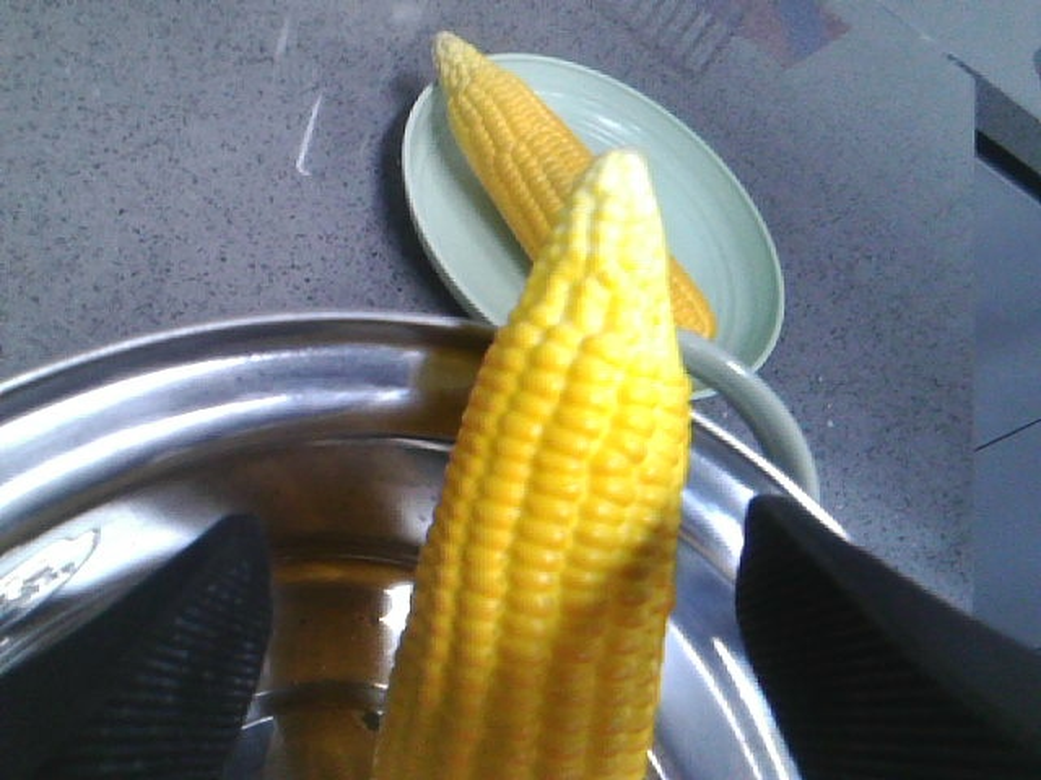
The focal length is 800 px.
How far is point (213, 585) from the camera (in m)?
0.093
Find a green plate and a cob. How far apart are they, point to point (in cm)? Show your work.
Green plate: pixel (718, 231), depth ≈ 41.2 cm
Cob: pixel (529, 657), depth ≈ 12.2 cm
Difference in the image plane ≈ 15.2 cm
Depth difference = 41.2 - 12.2 = 29.0 cm
Total distance = sqrt(difference in the image plane^2 + depth difference^2) = sqrt(15.2^2 + 29.0^2) = 32.7 cm
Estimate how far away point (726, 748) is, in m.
0.177
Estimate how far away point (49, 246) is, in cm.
27.2
